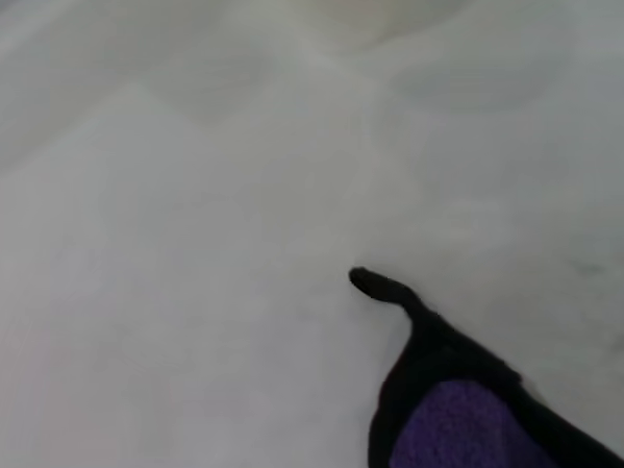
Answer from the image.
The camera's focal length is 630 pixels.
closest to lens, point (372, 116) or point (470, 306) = point (470, 306)
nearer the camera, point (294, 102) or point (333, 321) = point (333, 321)
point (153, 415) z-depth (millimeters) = 236
